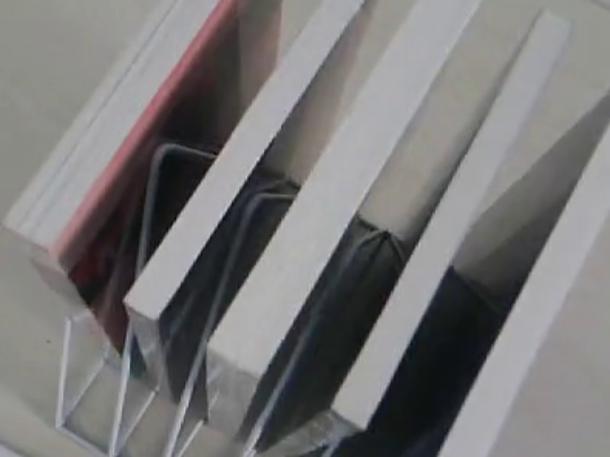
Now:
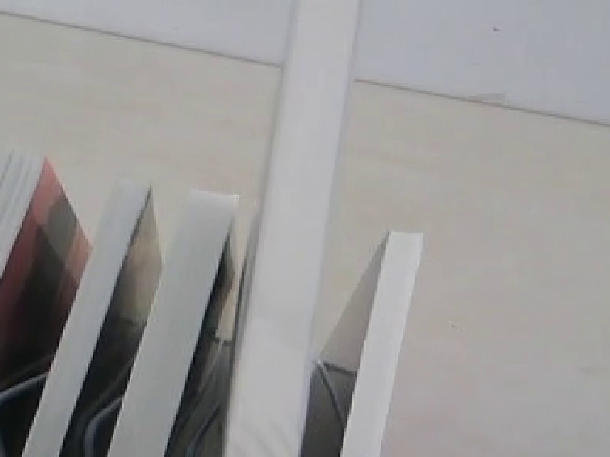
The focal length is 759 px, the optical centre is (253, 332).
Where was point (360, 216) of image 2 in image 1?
[527, 120]
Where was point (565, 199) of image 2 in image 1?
out of view
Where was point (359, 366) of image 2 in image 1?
[571, 187]
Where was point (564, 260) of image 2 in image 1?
out of view
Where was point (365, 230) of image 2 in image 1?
[528, 136]
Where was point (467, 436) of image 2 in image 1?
[576, 365]
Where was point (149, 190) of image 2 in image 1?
out of view
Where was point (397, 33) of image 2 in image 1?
out of view
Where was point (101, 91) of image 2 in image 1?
out of view
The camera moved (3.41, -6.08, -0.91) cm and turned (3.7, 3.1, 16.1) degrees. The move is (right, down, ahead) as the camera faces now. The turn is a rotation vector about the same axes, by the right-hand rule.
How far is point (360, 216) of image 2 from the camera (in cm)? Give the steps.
In image 1: (527, 120)
Lens distortion: small
With the camera's turn undone = (527, 120) rotated by (-3.7, -3.1, -16.1) degrees = (417, 115)
Parallax in y = 115 − 216 = -101 px
Pixels from centre = 115 − 332 = -217 px
Depth = (focal length × move down − pixels from centre × move ahead) ÷ parallax = (759 × (-6.08) − (-217) × (-0.91)) ÷ (-101) = (-4614.72 − 197.47) ÷ (-101) = -4812.19 ÷ (-101) = 47.6 cm
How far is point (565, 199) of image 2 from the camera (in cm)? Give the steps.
In image 1: out of view, so can't triangulate
Estimated depth ≈ 48.2 cm
